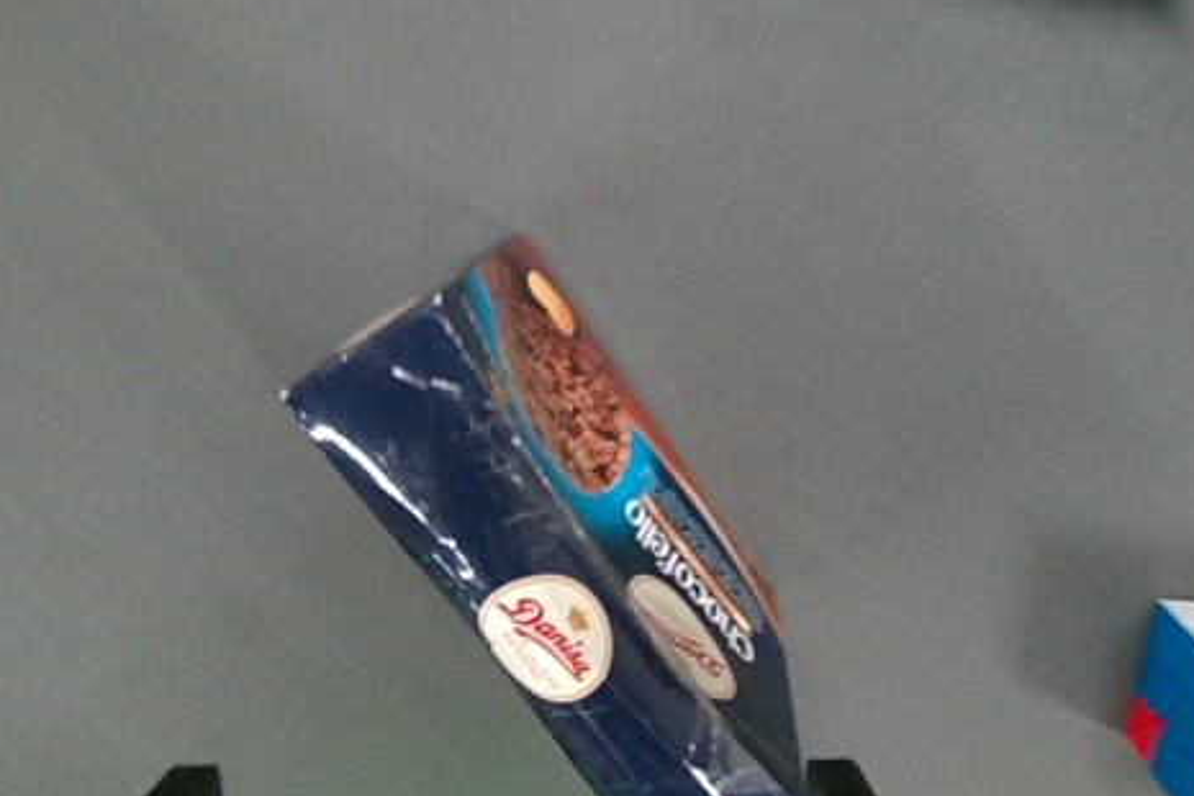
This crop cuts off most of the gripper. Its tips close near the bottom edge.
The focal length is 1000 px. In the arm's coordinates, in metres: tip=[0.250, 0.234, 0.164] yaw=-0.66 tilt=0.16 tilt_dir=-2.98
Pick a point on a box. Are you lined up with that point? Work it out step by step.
Box: at (561, 561)
Where the gripper would land: (533, 671)
Error right in the image ≈ 0.006 m
Error up in the image ≈ 0.022 m
Image right, in the arm's axes = (cos(yaw), sin(yaw)) = (cos(-0.66), sin(-0.66)) = (0.790, -0.613)
Image up, in the arm's axes = (-sin(yaw), cos(yaw)) = (0.613, 0.790)
Move = error right × image right + error up × image up = 0.006 × (0.790, -0.613) + 0.022 × (0.613, 0.790) = (0.018, 0.014) m
Target = tip + move = (0.250, 0.234) + (0.018, 0.014) = (0.268, 0.248) m
Length of the move = √(0.018² + 0.014²) = 0.023 m
Lined up (within 0.02 m)? 0.023 ≥ 0.02, so no
